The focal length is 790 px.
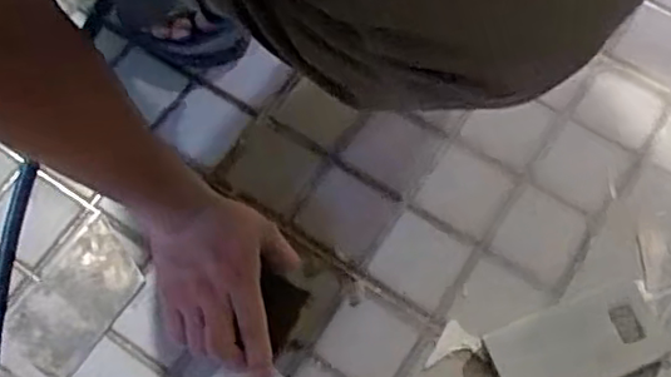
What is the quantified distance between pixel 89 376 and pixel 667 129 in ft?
1.728

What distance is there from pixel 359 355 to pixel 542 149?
240 millimetres

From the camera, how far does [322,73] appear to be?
39.1cm

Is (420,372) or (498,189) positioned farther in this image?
(498,189)

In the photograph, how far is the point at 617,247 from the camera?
0.649 metres

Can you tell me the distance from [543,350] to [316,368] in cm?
17.6

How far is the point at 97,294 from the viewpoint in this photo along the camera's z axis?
25.40 inches

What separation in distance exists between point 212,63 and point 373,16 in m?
0.389

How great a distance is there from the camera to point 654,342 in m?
0.609

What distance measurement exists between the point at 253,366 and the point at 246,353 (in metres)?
0.011

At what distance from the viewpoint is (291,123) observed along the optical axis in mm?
692

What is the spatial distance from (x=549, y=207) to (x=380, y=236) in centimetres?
14.6

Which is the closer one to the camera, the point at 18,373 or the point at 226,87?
the point at 18,373

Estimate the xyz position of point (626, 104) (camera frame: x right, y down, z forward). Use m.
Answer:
(0.256, -0.074, 0.701)

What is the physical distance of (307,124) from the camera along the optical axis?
2.242ft

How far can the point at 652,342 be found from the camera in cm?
60.8

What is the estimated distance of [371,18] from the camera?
1.147ft

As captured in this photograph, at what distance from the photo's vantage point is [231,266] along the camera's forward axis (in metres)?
0.606

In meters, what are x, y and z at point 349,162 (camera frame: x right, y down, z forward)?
(0.012, -0.022, 0.674)

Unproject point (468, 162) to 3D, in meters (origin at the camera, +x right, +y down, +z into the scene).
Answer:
(0.116, -0.023, 0.689)
